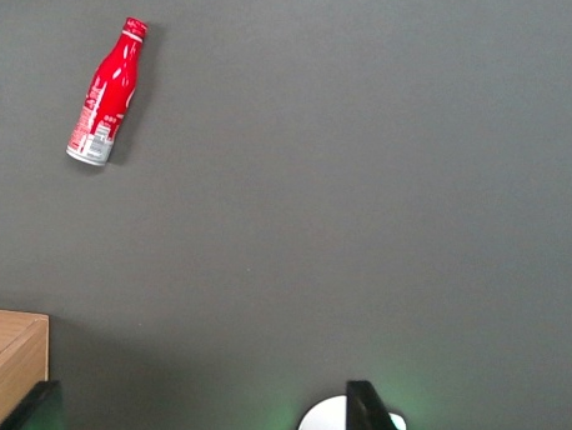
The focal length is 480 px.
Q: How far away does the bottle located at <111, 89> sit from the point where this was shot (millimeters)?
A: around 593 millimeters
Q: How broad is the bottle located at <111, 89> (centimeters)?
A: around 4.9 centimeters
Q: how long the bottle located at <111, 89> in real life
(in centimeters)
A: around 18.5 centimeters
